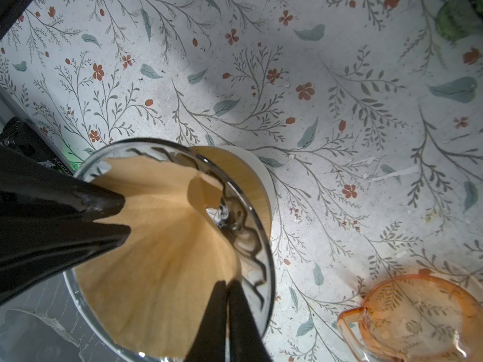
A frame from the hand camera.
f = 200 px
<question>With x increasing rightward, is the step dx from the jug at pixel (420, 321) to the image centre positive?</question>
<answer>No</answer>
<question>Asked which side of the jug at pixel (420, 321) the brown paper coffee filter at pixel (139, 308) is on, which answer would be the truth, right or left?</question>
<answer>Left</answer>
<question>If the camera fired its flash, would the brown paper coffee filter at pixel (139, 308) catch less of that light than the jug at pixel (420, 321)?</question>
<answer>No</answer>
